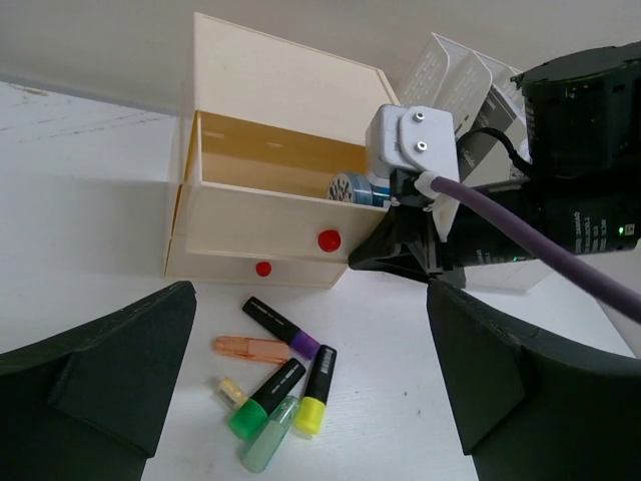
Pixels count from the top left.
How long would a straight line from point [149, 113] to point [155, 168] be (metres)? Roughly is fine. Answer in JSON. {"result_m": 0.13}
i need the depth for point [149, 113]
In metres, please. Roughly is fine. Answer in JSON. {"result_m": 0.63}
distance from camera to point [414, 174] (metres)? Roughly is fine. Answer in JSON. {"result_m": 0.21}
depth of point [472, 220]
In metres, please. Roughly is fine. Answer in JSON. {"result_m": 0.25}
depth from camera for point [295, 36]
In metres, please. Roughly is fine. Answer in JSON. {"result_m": 0.62}
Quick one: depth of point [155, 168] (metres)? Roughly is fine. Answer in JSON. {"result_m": 0.56}
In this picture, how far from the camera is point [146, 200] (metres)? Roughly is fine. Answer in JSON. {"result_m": 0.52}
